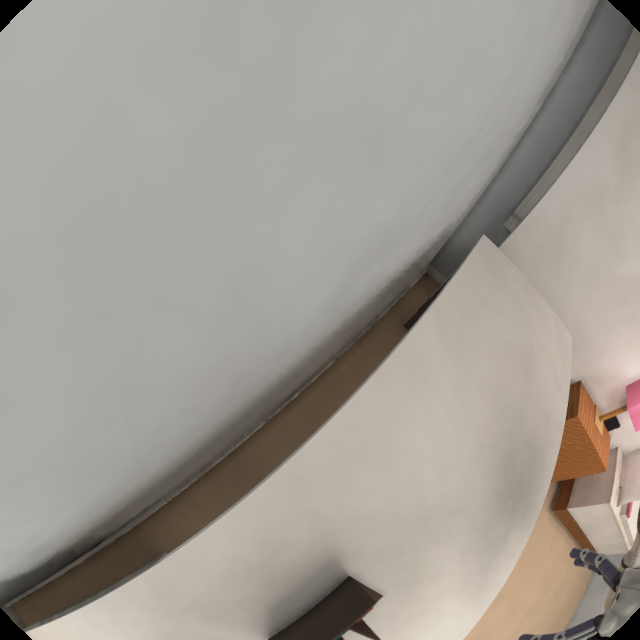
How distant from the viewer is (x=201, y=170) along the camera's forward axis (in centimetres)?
9.7

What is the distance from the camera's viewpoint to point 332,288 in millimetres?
404

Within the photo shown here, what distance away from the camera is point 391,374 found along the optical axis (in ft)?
1.78

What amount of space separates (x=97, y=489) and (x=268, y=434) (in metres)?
0.90

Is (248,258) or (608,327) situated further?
(608,327)

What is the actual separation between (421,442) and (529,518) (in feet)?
1.62

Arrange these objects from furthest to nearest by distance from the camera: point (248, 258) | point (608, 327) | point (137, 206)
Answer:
point (608, 327), point (248, 258), point (137, 206)

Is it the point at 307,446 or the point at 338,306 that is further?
the point at 338,306

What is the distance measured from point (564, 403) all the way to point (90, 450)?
1276 mm

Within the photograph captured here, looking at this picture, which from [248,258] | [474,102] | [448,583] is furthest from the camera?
[448,583]

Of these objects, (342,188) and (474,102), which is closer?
(342,188)

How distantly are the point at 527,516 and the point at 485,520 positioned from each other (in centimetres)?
20.1

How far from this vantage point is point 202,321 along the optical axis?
19.4cm

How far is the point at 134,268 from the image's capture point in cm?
10.6

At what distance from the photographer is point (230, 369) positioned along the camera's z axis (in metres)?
0.33

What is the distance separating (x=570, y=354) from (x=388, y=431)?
1.08 metres

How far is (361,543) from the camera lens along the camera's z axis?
1.144 ft

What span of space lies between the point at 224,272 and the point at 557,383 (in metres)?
1.14

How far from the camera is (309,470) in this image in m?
0.41

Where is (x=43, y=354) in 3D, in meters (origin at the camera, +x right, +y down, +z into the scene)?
(-0.146, 0.018, 0.080)

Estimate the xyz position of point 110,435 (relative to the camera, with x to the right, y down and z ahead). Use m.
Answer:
(-0.212, 0.117, 0.184)

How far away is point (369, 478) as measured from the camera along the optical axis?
1.377ft

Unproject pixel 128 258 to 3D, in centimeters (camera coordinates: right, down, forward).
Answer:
(-9.2, -3.0, 9.9)
